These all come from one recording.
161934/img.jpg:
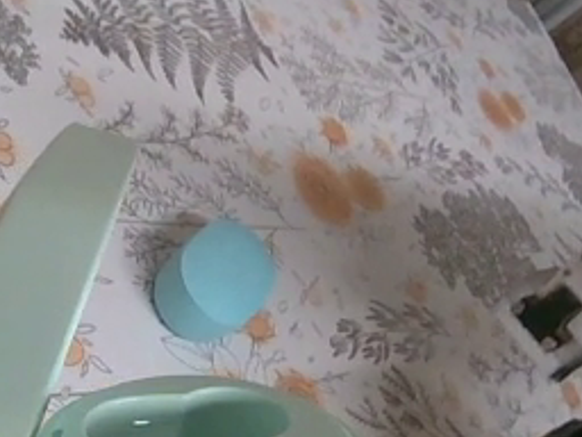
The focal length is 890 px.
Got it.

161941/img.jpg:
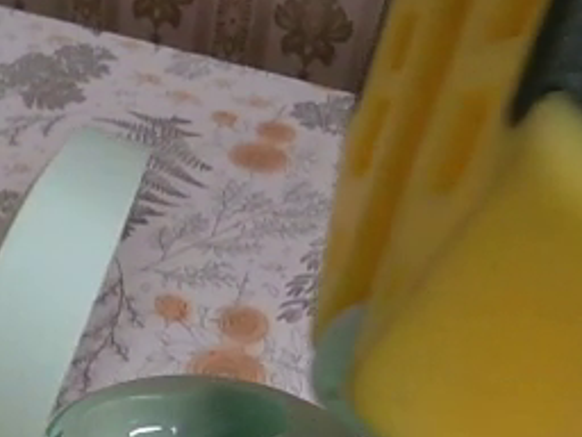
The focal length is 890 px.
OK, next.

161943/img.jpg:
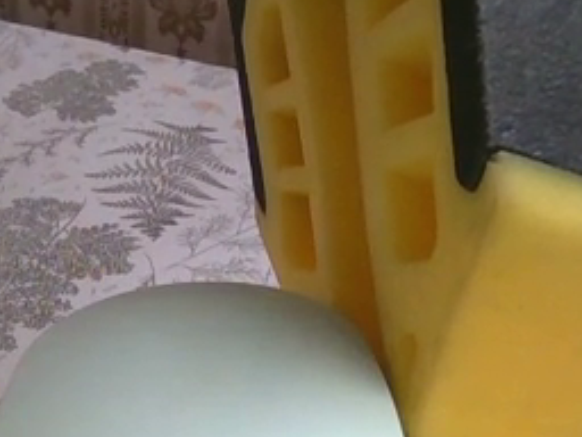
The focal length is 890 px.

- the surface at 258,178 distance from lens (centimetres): 12.8
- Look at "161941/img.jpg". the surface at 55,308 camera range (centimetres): 6.1
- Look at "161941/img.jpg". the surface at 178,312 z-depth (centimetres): 46.4
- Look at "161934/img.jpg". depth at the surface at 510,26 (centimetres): 86.7
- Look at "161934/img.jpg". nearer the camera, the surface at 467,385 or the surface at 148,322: surface at 148,322
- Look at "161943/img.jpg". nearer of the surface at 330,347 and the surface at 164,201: surface at 330,347
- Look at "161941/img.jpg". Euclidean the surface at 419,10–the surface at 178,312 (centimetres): 37.2
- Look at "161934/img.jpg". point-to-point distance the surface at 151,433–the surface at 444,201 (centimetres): 50.0
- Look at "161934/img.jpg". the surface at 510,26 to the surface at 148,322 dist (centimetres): 61.5
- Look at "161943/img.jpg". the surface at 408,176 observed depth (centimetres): 9.0
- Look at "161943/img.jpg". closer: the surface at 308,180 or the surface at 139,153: surface at 308,180
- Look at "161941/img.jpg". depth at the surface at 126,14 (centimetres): 81.3
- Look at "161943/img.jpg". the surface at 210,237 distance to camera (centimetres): 55.8
